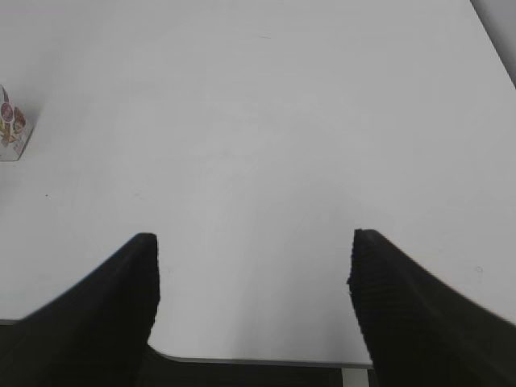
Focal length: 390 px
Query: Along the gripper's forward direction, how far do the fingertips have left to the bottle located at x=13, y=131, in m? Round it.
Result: 0.30 m
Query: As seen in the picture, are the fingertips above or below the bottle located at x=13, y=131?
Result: below
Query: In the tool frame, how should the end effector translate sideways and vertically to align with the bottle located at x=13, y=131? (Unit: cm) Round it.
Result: left: 24 cm, down: 5 cm
